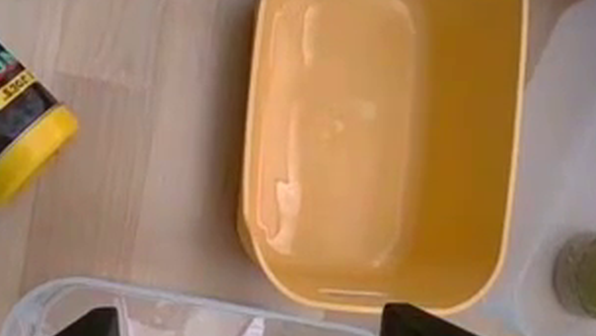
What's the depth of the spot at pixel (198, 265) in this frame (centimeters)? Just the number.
28.6
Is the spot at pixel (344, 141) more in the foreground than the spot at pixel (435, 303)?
no
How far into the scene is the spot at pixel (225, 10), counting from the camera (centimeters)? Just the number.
29.9
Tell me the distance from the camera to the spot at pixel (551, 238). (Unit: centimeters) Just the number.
35.1
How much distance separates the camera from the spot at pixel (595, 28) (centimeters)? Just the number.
32.7
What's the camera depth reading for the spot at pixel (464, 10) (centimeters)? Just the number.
30.5
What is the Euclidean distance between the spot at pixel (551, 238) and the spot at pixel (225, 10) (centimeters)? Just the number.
20.2
